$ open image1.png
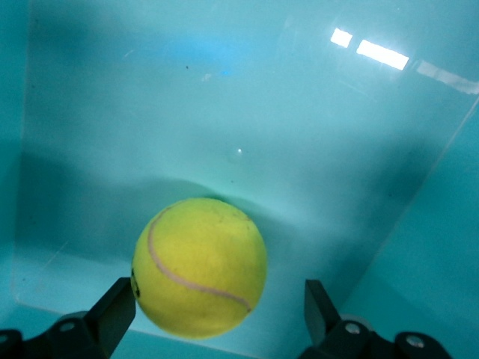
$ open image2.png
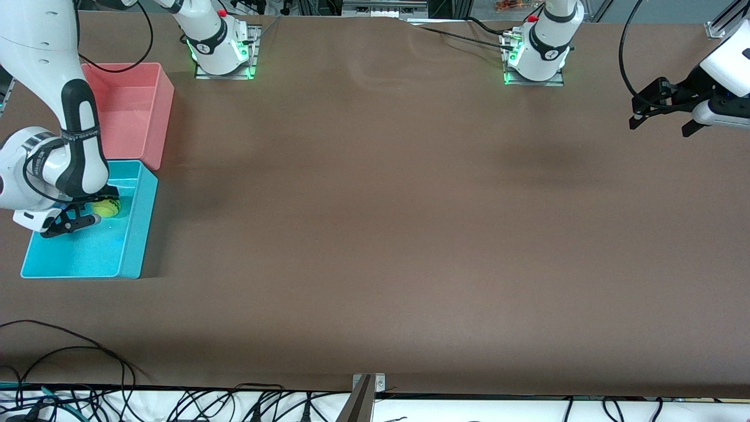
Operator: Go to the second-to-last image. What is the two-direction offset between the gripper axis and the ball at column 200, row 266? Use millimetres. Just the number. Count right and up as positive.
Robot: (-7, 29)
